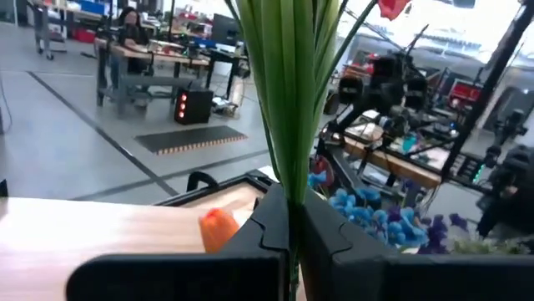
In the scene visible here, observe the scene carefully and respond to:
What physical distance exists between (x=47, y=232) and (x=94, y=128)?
297.1cm

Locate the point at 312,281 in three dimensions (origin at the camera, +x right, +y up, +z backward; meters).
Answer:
(0.012, -0.036, -0.076)

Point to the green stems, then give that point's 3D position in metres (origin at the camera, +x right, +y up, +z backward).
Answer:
(287, 92), at (0.006, 0.019, -0.088)

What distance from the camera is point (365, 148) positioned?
171.5 centimetres

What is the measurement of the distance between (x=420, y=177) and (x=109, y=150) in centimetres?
260.6

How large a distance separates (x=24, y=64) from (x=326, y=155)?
477.6 cm

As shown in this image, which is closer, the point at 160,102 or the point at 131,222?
the point at 131,222

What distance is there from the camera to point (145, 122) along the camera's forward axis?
3.338 m

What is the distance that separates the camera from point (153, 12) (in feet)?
12.637

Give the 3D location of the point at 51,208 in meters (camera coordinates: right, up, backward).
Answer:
(-0.322, -0.082, -0.395)

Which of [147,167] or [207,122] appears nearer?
[147,167]

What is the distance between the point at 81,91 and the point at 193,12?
1.958 m

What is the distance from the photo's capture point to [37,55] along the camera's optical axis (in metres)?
4.278

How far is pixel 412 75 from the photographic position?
604mm

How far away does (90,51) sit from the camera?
16.018ft

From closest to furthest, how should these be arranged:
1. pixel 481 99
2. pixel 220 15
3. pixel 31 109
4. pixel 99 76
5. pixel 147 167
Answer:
pixel 481 99 < pixel 147 167 < pixel 31 109 < pixel 99 76 < pixel 220 15

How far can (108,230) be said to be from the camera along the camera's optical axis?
38.9 centimetres

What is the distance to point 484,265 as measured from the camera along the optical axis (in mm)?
35
